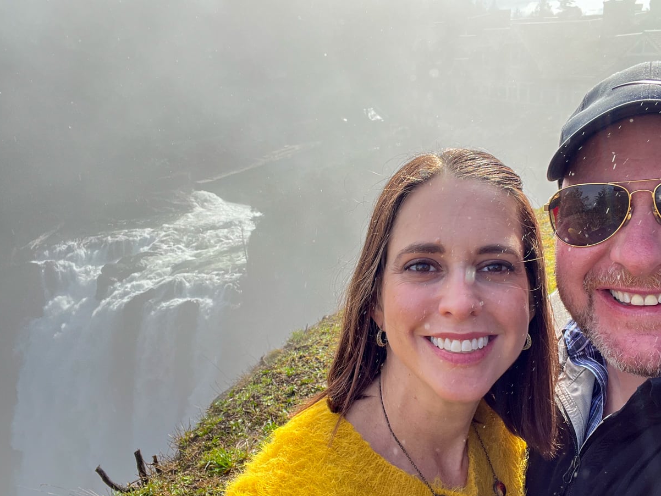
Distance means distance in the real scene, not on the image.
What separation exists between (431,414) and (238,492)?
0.72m

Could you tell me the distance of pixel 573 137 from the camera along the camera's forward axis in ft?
6.01

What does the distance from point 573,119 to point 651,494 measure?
1382 mm

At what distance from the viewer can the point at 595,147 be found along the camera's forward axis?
6.10ft

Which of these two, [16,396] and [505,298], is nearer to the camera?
[505,298]

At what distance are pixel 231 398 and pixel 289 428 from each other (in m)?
7.79

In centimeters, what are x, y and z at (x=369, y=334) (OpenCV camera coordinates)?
(16, 35, 193)

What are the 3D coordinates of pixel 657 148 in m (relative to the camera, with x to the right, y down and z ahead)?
(1.19, -0.36, 1.71)

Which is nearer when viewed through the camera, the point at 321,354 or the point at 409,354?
the point at 409,354

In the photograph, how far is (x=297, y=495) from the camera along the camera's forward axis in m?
1.35

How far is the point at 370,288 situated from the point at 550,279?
20.4 feet

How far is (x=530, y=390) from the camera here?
200 cm

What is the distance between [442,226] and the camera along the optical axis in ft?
5.43

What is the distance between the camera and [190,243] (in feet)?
129

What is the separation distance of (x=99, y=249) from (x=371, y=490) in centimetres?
4160

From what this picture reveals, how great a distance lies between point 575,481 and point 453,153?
1.29 m

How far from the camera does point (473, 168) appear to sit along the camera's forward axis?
1790 millimetres

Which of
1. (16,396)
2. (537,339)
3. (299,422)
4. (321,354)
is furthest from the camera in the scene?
(16,396)

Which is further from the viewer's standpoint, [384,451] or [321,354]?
[321,354]

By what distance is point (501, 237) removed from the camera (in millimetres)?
1655

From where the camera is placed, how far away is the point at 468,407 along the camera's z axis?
178cm

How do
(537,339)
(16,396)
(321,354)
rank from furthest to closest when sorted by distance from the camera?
(16,396), (321,354), (537,339)

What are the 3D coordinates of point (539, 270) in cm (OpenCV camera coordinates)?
(81, 9, 183)
